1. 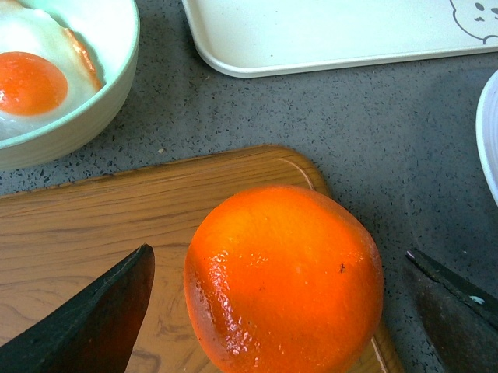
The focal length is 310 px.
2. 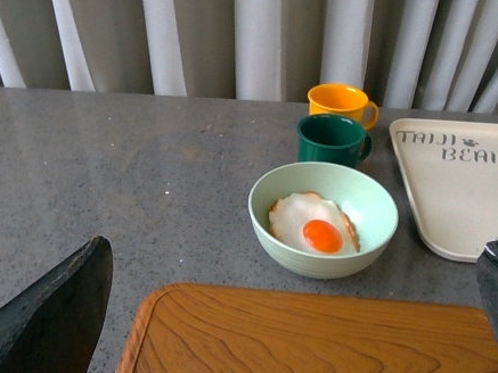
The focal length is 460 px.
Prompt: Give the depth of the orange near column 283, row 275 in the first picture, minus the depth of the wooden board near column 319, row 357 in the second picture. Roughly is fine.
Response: -22 cm

